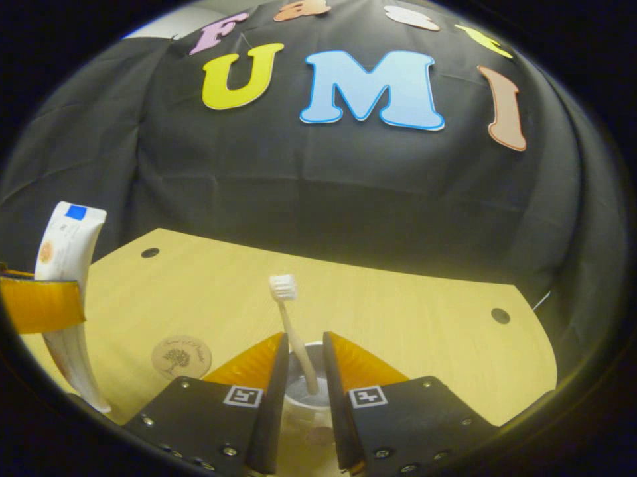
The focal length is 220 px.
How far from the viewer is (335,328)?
0.967 ft

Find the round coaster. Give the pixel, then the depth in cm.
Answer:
(181,356), 19.9 cm

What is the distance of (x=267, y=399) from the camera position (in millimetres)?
62

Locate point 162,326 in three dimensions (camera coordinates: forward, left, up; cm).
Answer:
(24.1, 24.7, -15.6)

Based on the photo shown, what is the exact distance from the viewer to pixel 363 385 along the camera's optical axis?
75 millimetres

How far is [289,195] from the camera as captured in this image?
0.561m

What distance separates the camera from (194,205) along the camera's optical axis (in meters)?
0.653

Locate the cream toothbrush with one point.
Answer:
(292,330)

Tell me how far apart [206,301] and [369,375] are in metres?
0.324

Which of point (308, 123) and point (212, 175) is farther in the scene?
point (212, 175)

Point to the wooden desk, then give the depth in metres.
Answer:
(417, 330), 0.285 metres

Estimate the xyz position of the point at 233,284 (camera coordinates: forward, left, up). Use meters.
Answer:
(0.373, 0.162, -0.099)

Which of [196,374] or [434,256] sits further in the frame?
[434,256]

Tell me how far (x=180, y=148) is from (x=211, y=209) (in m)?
0.302

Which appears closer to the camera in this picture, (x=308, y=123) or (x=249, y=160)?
(x=308, y=123)

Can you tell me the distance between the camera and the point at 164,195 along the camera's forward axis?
65.6 centimetres

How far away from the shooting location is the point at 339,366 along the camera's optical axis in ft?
0.321

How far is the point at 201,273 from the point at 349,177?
422 mm

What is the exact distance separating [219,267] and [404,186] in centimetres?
47.2

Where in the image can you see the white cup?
[304, 401]

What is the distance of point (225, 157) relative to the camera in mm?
575
